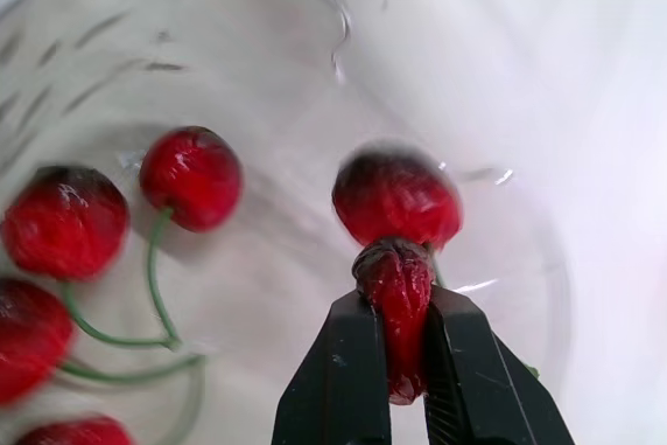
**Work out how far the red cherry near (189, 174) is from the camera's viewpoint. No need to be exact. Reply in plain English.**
The distance between the lens and the red cherry near (189, 174) is 13 centimeters.

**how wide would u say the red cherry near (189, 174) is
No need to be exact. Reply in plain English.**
From the image, the width of the red cherry near (189, 174) is estimated at 3 centimeters.

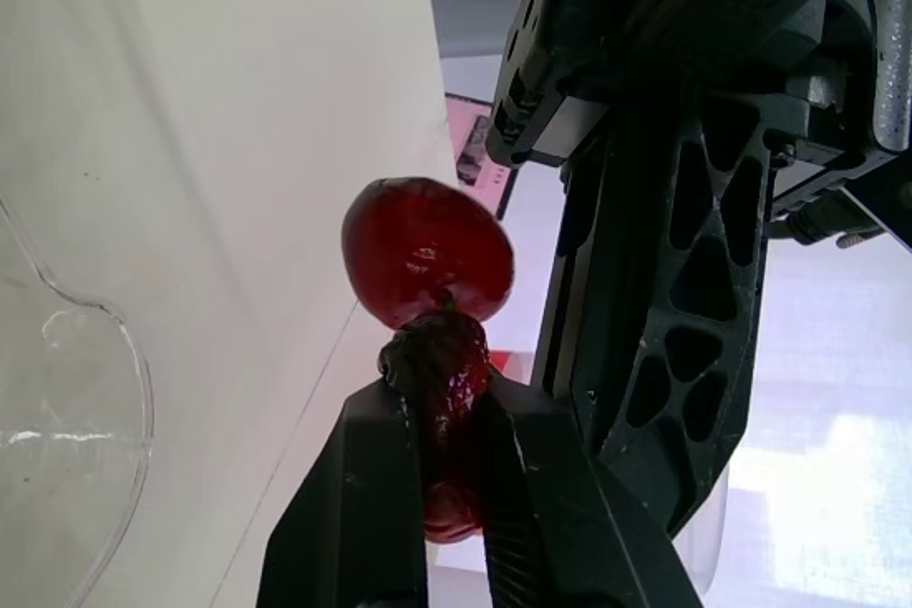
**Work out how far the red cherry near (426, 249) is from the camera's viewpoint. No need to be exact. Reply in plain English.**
The distance between the lens and the red cherry near (426, 249) is 10 centimeters.

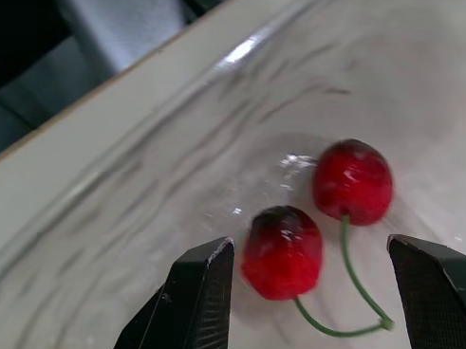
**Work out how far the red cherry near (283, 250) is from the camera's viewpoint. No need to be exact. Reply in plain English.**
The distance between the lens and the red cherry near (283, 250) is 11 centimeters.

